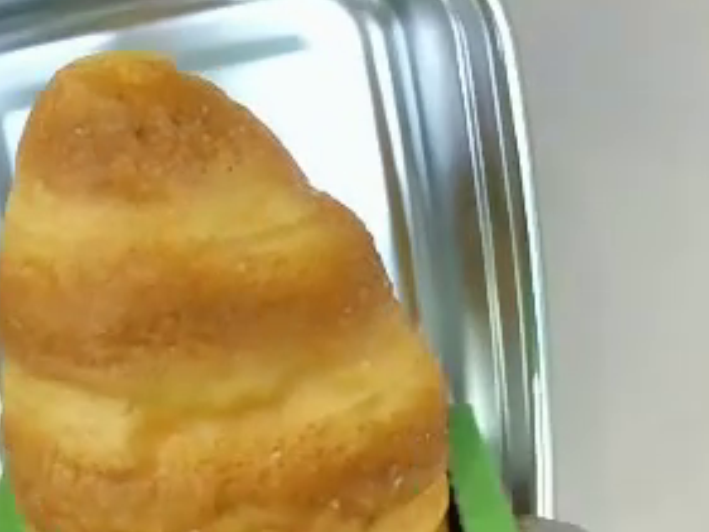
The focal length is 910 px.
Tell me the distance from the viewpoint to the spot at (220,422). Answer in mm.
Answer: ~96 mm
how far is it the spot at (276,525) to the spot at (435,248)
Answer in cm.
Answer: ~11.1 cm
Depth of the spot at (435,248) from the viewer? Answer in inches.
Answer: ~7.9 in
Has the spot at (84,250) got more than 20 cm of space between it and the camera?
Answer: no
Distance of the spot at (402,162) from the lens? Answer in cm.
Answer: ~19.5 cm
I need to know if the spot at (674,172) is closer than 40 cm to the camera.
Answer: yes
